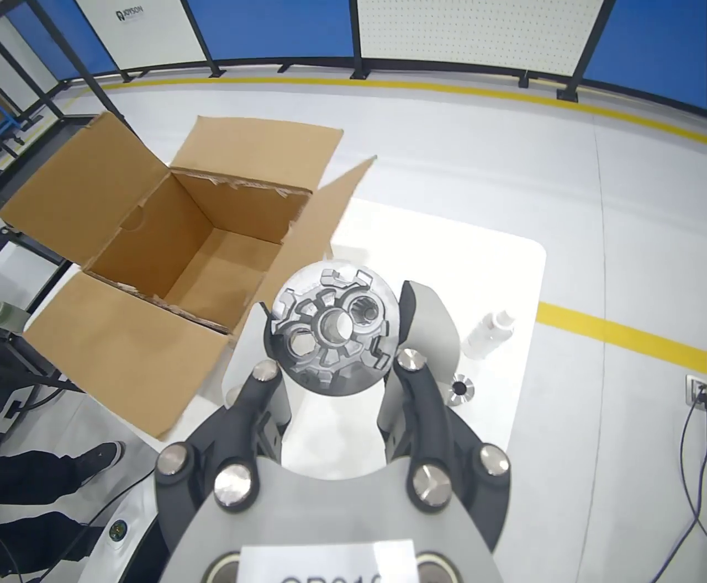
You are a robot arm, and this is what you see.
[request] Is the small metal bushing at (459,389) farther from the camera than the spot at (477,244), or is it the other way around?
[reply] the spot at (477,244)
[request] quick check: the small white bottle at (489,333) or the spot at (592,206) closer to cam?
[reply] the small white bottle at (489,333)
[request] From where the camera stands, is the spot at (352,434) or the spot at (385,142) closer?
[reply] the spot at (352,434)
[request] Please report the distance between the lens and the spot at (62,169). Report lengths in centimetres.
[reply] 36.4 centimetres
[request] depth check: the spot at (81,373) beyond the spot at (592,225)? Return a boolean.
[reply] false
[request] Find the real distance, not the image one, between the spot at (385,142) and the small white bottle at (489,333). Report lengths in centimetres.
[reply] 169.5 centimetres
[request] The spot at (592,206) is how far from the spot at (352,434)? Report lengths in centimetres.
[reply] 160.6 centimetres
